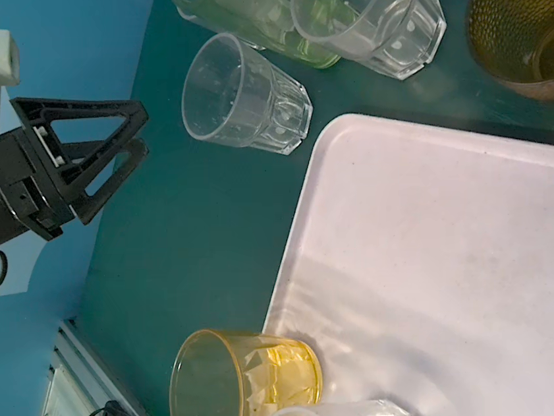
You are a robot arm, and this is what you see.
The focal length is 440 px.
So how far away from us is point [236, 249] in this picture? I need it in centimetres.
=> It's about 45.2 cm away.
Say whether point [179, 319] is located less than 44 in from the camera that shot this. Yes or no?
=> Yes.
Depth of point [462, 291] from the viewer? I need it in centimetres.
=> Estimated at 27.8 cm.
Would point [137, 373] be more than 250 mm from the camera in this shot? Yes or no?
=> Yes.
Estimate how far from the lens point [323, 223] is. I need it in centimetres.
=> 37.1 cm.
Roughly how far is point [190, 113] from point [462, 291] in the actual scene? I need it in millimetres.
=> roughly 258 mm
